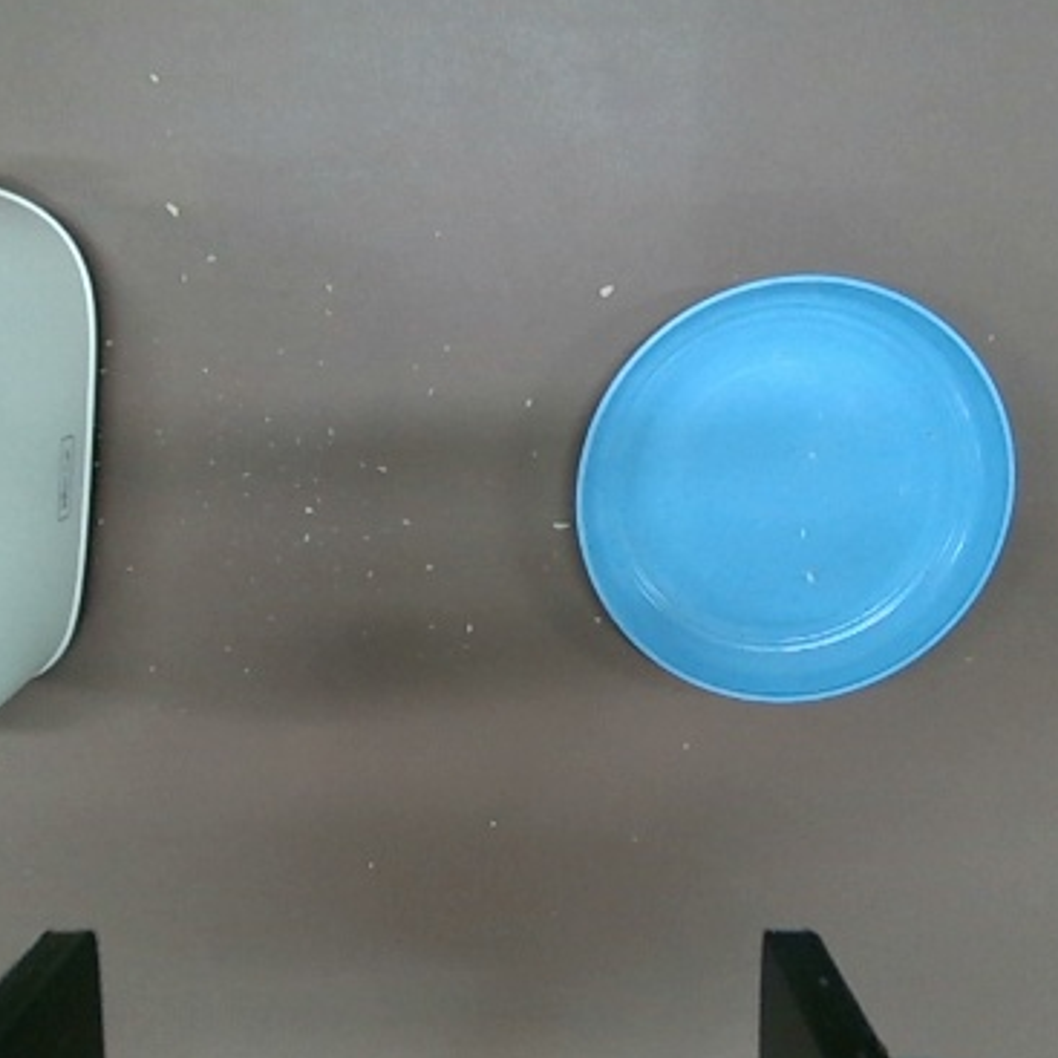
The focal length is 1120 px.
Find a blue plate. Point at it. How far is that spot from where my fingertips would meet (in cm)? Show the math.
Where the fingertips would meet: pixel (435, 953), depth ~ 16.4 cm
Blue plate: pixel (799, 454), depth ~ 51.7 cm
Forward = object depth - fingertip depth = 51.7 - 16.4 = 35.3 cm
Right of the fingertips ~ 14.7 cm
Down from the fingertips ~ -9.8 cm
Distance = sqrt(forward**2 + right**2 + down**2) = sqrt(35.3**2 + 14.7**2 + (-9.8)**2) = 39.5 cm
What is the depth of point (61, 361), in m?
0.468
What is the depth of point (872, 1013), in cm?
60.6
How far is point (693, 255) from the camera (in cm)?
50.0
